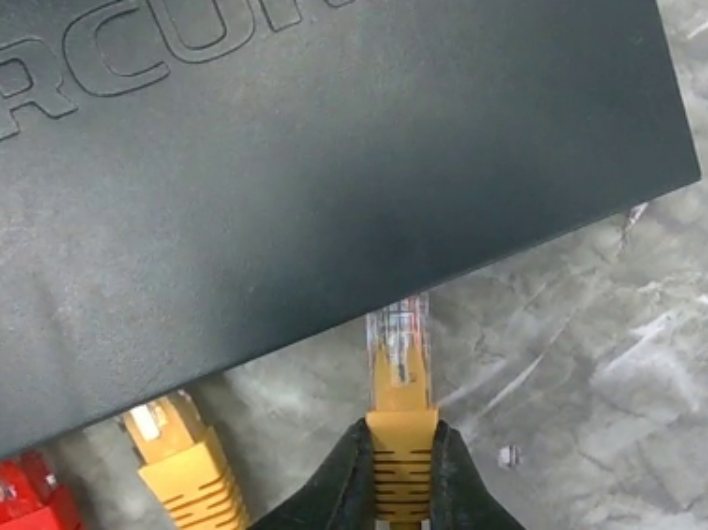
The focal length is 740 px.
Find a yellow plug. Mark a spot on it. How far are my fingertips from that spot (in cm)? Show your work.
Where the fingertips would meet: at (404, 445), depth ≈ 14.9 cm
Yellow plug: at (184, 471), depth ≈ 13.1 cm
Ahead = object depth - fingertip depth = 13.1 - 14.9 = -1.8 cm
Right of the fingertips ≈ -3.9 cm
Down from the fingertips ≈ 0.2 cm
Distance = sqrt(ahead^2 + right^2 + down^2) = sqrt((-1.8)^2 + (-3.9)^2 + 0.2^2) = 4.3 cm
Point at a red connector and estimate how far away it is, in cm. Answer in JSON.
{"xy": [27, 508], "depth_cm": 13.1}
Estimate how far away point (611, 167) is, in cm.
12.1
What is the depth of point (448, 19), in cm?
11.0
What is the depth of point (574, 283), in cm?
14.9
